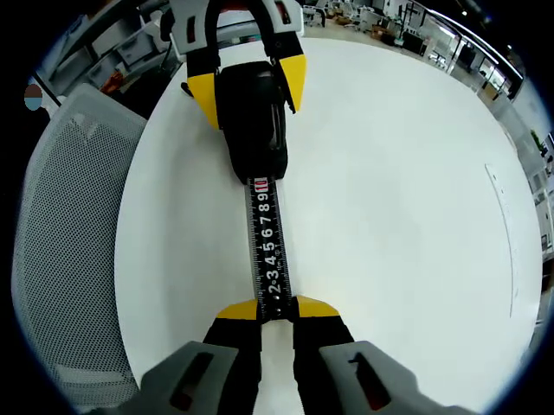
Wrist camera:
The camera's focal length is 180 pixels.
the tape measure located at column 270, row 267 measured width ... 2.4 cm
the tape measure located at column 270, row 267 camera range ... 12.1 cm
